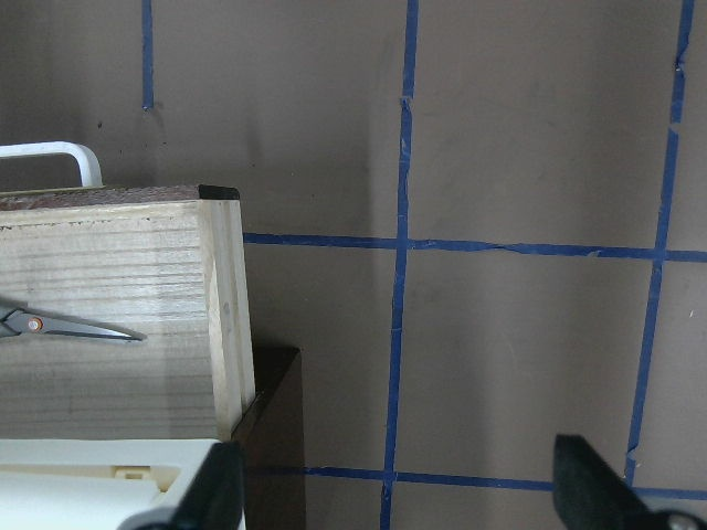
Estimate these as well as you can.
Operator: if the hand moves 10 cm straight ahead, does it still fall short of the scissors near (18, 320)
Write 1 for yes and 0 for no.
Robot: 1
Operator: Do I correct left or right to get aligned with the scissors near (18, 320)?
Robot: Left.
